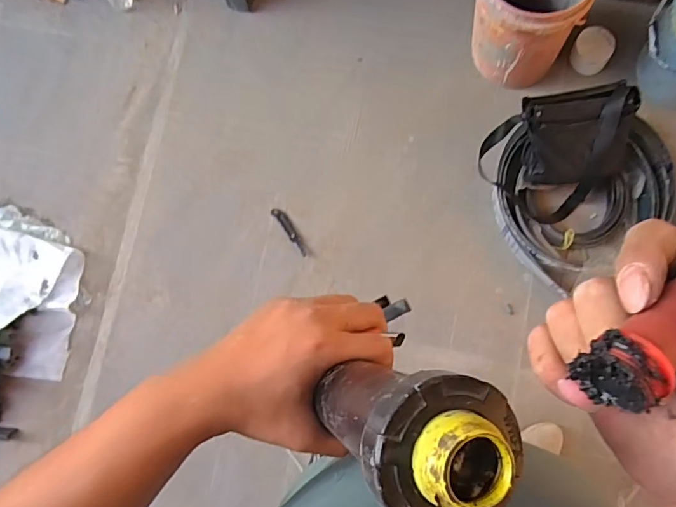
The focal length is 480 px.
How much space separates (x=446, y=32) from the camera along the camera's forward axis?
60.17 inches

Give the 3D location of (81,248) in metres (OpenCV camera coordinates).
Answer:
(-0.753, -0.006, 1.610)

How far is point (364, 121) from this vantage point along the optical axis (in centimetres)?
153.2

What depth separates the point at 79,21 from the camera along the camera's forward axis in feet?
5.819

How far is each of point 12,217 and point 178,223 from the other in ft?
1.773

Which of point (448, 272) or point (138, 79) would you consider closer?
point (448, 272)

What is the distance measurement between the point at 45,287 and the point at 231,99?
791 millimetres

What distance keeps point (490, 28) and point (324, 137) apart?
0.563 meters

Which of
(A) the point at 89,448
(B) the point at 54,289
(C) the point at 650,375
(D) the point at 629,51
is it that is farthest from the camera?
(B) the point at 54,289

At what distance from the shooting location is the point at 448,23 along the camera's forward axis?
1.529 meters

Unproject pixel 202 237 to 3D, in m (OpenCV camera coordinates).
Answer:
(-0.386, -0.040, 1.532)

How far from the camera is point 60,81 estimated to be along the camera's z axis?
1745 mm

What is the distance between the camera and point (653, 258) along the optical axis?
162 mm

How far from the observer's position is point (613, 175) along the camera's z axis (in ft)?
4.268

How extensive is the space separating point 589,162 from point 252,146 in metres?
0.981

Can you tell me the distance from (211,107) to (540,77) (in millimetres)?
995

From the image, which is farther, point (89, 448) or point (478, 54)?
point (478, 54)

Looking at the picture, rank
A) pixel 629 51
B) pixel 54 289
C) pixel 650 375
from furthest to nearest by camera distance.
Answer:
pixel 54 289 > pixel 629 51 > pixel 650 375

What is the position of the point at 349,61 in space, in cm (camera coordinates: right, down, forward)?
(5.3, -59.2, 157.8)

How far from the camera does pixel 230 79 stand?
160.8cm

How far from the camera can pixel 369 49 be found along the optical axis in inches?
61.86

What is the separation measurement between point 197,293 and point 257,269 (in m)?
0.193
